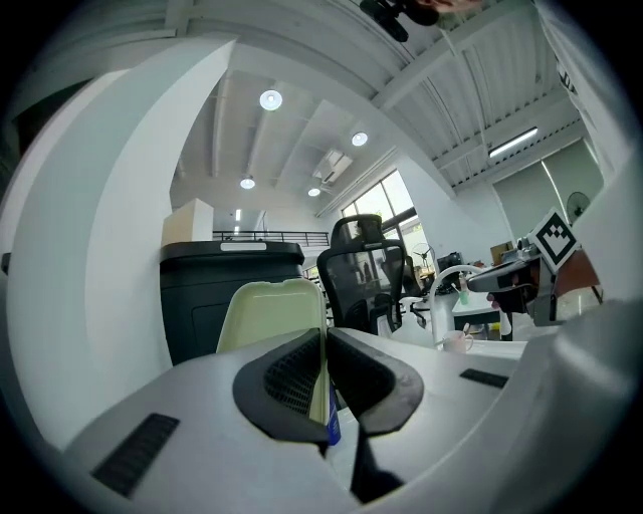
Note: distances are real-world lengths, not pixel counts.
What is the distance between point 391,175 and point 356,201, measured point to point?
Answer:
2.01 m.
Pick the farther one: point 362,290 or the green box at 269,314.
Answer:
Point 362,290.
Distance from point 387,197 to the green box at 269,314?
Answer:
6.49 m.
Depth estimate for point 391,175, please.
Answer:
5.38 m.
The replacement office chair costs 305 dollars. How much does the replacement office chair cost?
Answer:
It costs 305 dollars.
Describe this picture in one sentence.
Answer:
A fisheye view from a gripper shows its two dark fingers in front of a pale green container, with a large dark storage bin, a black mesh office chair and a cluttered desk in a bright room with a high white ceiling.
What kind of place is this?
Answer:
A bright, high-ceilinged office or workshop
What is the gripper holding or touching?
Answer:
Apparently a pale green plastic container
